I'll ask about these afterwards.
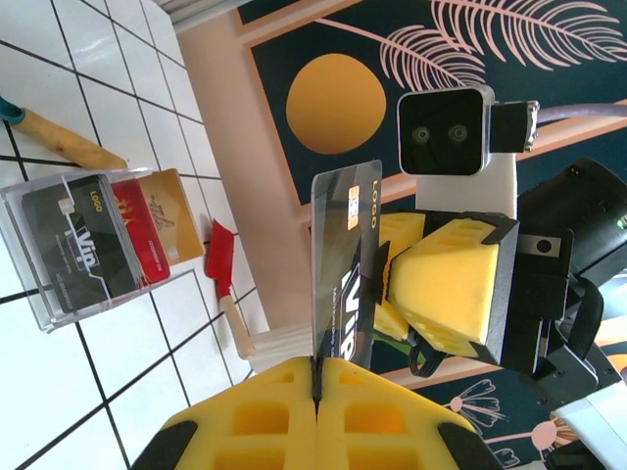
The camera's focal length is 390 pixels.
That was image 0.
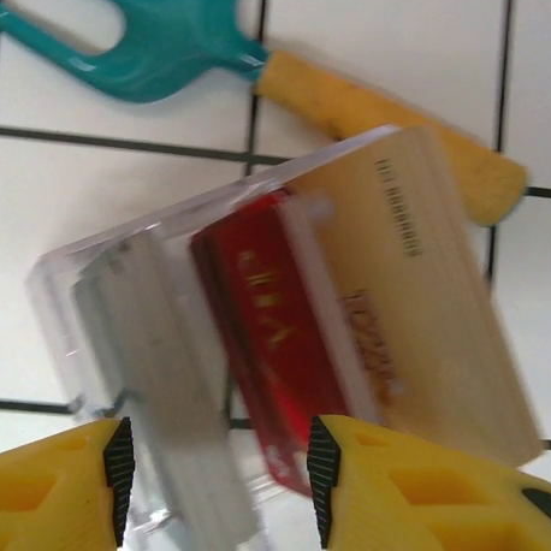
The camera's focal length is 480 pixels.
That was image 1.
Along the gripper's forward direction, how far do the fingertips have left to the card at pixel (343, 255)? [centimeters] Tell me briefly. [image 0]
Looks like 2.1 cm.
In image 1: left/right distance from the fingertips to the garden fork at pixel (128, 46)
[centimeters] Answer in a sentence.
It comes to 3.2 cm to the left.
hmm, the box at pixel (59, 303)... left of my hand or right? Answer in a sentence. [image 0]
That's left.
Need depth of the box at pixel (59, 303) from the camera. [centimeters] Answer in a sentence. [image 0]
That's 28.0 cm.
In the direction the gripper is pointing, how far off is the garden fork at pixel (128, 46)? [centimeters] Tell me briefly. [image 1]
12.1 cm ahead.
